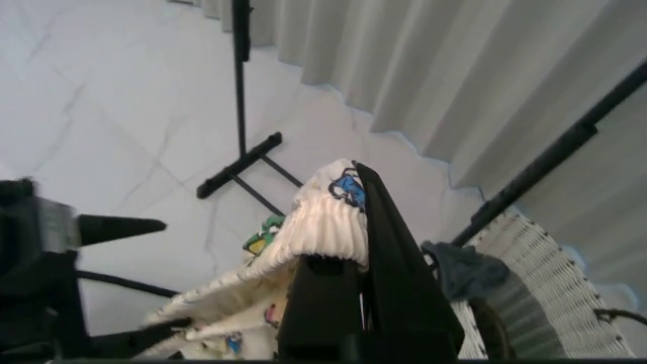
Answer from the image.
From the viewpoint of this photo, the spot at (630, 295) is 46.6 in away.
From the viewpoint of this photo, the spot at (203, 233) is 41.1 in away.
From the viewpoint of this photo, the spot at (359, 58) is 52.3 in away.
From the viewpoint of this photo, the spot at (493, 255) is 32.5 in away.
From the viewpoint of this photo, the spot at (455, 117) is 48.3 in away.
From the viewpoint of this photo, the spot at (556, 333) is 28.5 in away.
